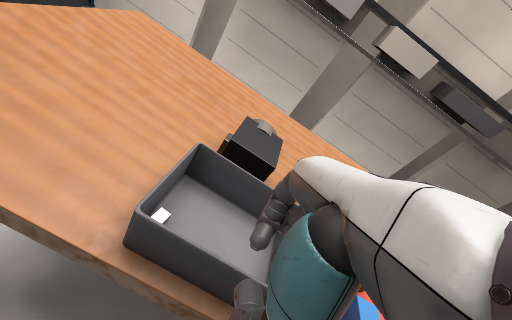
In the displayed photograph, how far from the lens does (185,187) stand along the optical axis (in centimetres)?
42.5

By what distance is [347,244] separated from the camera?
0.081 metres

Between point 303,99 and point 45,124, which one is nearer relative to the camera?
point 45,124

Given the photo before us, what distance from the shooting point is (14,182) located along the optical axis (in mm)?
290

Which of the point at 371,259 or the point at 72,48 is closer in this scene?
the point at 371,259

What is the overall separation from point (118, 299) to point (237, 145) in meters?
0.909

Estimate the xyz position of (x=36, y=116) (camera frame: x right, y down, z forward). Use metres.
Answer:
(-0.372, -0.074, 0.368)

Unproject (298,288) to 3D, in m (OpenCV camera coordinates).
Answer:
(0.018, 0.053, 0.090)

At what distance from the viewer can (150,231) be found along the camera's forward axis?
26.6cm

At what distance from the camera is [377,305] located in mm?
71

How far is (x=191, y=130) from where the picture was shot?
56.0 cm

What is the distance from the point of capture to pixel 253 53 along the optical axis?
223.3 cm

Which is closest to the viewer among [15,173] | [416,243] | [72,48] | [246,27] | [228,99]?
[416,243]

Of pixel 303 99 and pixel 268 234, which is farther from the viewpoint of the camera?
pixel 303 99

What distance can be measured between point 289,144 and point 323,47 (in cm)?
169.9

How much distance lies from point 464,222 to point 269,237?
0.158 metres

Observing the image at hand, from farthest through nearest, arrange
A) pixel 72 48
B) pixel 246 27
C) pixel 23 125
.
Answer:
pixel 246 27 > pixel 72 48 > pixel 23 125

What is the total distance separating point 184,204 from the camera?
0.399 m

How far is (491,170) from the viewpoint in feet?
7.580

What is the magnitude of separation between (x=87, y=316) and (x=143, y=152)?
2.646 feet

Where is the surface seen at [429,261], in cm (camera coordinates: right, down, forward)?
(4.6, 2.7, 5.8)

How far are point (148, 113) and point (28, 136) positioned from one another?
0.218 m

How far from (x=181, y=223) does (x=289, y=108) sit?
2.248 m
